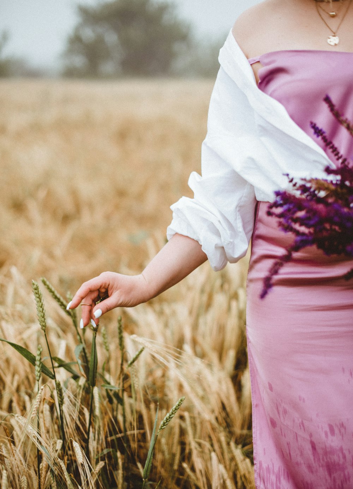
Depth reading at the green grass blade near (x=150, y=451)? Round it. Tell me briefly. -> Depth: 114 centimetres.
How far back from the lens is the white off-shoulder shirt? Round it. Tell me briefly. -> Looks like 109 centimetres.
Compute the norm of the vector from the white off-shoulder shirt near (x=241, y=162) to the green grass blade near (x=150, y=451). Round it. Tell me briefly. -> The distance is about 58 centimetres.
